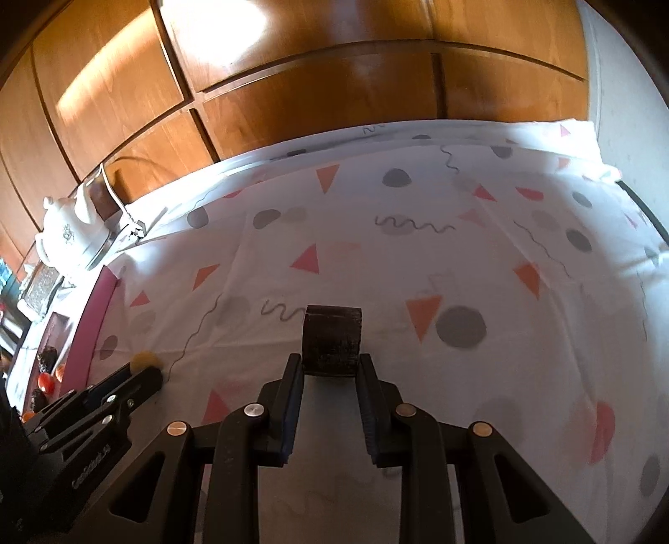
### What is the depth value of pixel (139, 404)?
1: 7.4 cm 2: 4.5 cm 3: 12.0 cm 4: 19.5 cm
3

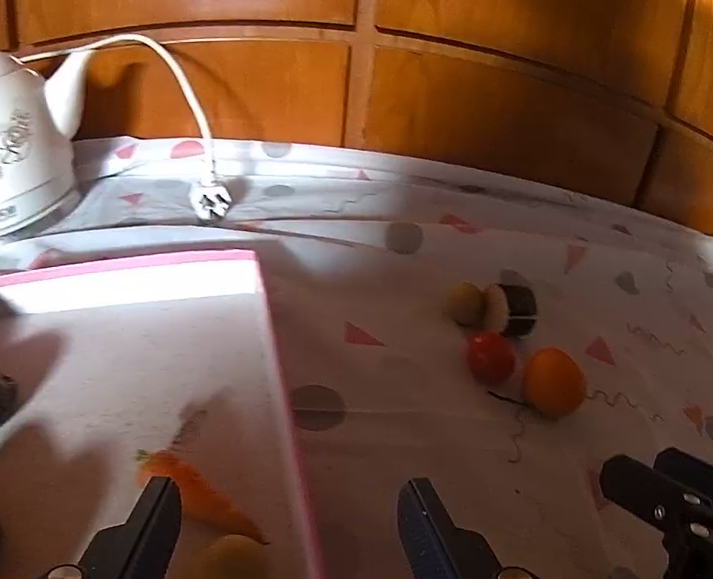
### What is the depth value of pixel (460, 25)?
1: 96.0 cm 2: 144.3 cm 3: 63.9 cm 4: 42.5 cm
4

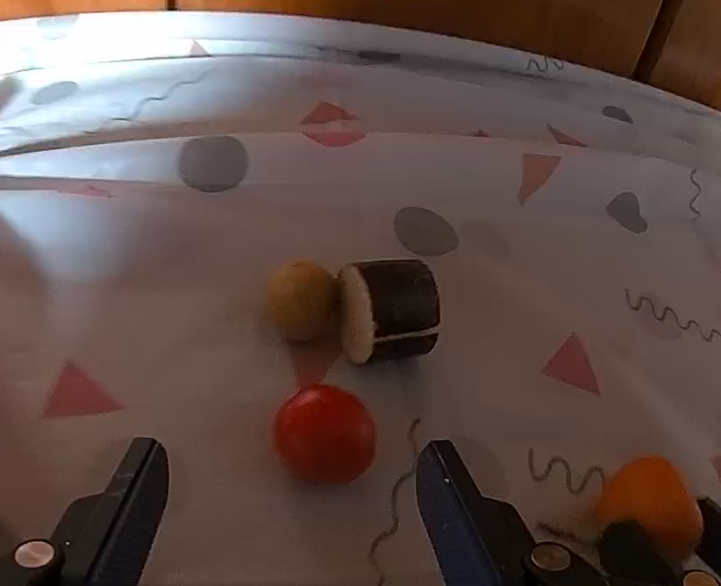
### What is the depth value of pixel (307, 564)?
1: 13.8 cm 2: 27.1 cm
1

